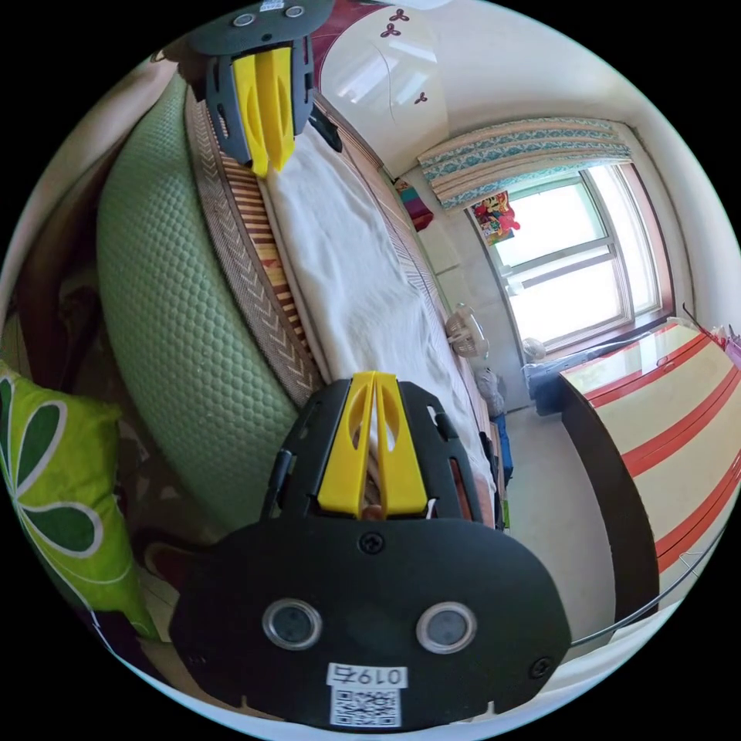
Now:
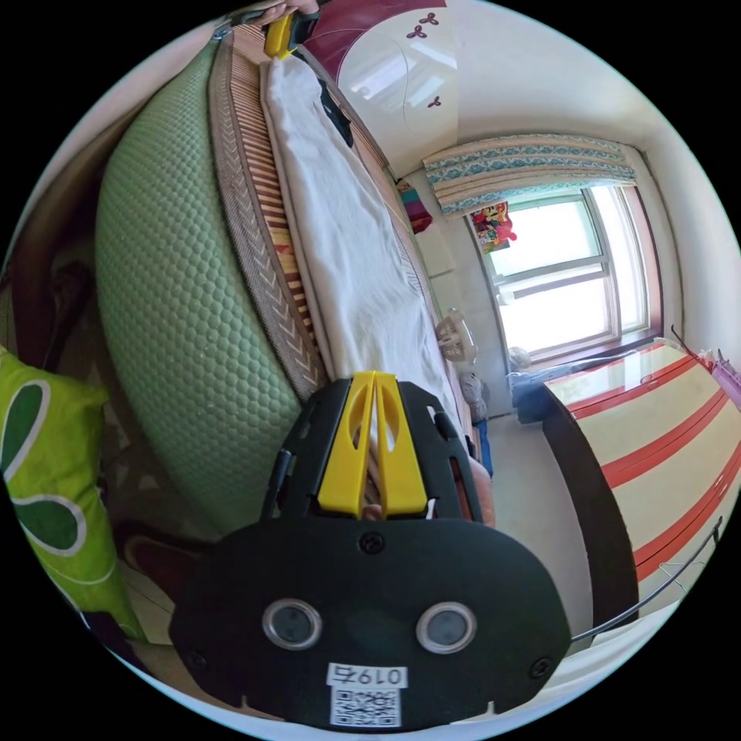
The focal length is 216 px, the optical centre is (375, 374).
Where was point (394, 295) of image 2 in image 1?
[391, 296]
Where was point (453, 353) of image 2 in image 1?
[465, 348]
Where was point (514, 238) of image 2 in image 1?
[517, 227]
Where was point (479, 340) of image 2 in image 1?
[491, 334]
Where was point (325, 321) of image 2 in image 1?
[316, 328]
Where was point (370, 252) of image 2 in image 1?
[363, 255]
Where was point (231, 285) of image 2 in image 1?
[221, 304]
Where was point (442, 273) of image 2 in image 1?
[448, 269]
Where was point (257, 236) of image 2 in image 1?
[243, 254]
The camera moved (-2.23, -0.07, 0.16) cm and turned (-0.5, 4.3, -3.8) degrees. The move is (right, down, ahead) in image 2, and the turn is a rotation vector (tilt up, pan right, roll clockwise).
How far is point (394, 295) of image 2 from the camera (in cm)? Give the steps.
Same point in image 1: (391, 296)
Lens distortion: small
With the camera's turn undone = (391, 296) rotated by (0.5, -4.3, 3.8) degrees = (380, 295)
Shift in x = 380 − 394 = -14 px
Pixels from centre = 380 − 375 = 5 px
Depth = (focal length × move right − pixels from centre × move ahead) / shift = (216 × (-2.23) − 5 × 0.16) / (-14) = (-481.68 − 0.8) / (-14) = -482.48 / (-14) = 34.5 cm
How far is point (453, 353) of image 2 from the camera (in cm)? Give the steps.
Same point in image 1: (465, 348)
Lens distortion: small
With the camera's turn undone = (465, 348) rotated by (0.5, -4.3, 3.8) degrees = (448, 352)
Shift in x = 448 − 453 = -5 px, too small to triangulate
Depth by eye ≈ 122.4 cm
